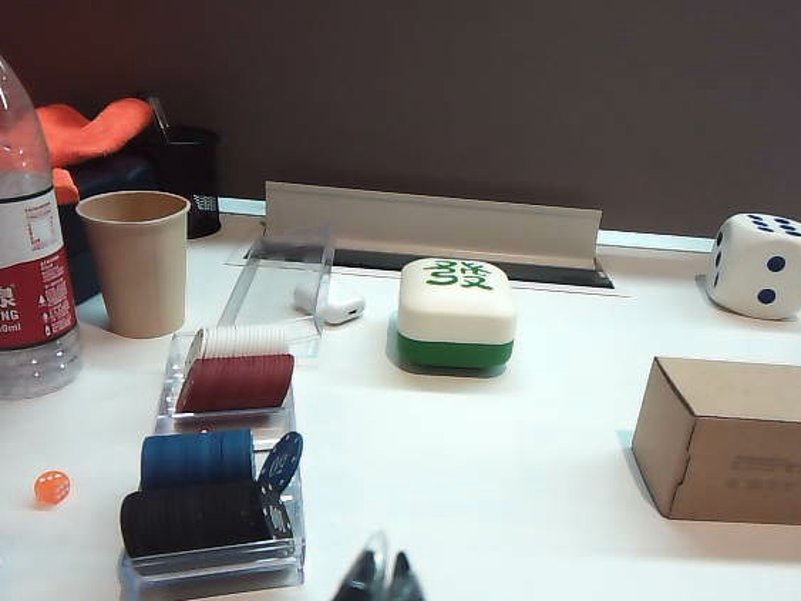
Q: Report the longest visible dimension of the paper cup. Give it in centimetres.
A: 10.9 centimetres
Q: Estimate the camera's range to the paper cup. Give it in centimetres.
A: 45.2 centimetres
Q: Guess how far the box is from the lens. Give it in centimetres.
A: 33.8 centimetres
Q: Next, the distance between the box located at (774, 437) and the paper cup located at (135, 261). Give it in centimetres.
A: 41.6 centimetres
